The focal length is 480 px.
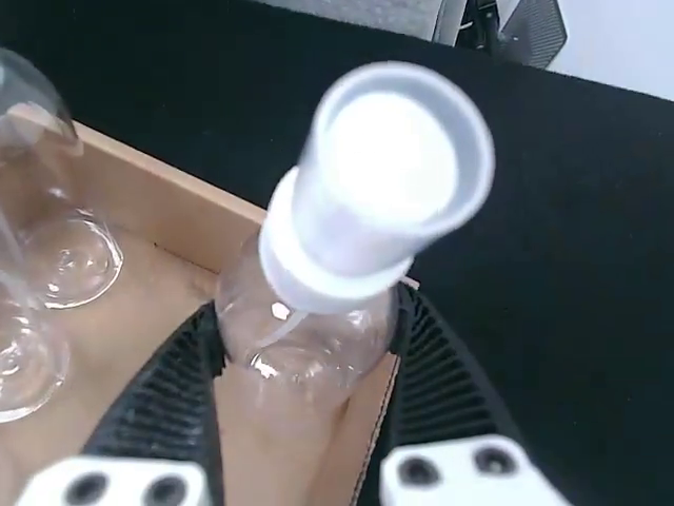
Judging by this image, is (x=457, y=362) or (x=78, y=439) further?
(x=78, y=439)

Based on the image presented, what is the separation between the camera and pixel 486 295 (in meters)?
0.210

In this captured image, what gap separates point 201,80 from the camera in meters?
0.249

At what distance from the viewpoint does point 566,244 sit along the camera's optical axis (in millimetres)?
231

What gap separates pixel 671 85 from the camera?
0.330 meters

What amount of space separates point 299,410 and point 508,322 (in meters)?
0.119

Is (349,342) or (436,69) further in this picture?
(436,69)

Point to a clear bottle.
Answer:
[300,364]

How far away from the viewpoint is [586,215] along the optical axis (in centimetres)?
24.1

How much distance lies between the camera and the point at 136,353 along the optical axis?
0.175 metres

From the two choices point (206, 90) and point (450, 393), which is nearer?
point (450, 393)

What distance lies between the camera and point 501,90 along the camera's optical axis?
279 mm

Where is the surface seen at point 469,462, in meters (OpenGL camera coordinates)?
(0.022, -0.034, -0.077)

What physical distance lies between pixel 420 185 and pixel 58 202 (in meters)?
0.184

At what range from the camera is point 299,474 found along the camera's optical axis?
0.165m

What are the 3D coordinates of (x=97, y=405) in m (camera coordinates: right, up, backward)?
(-0.080, -0.054, -0.165)

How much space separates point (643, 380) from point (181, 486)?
20.2 centimetres

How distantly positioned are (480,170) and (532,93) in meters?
0.252
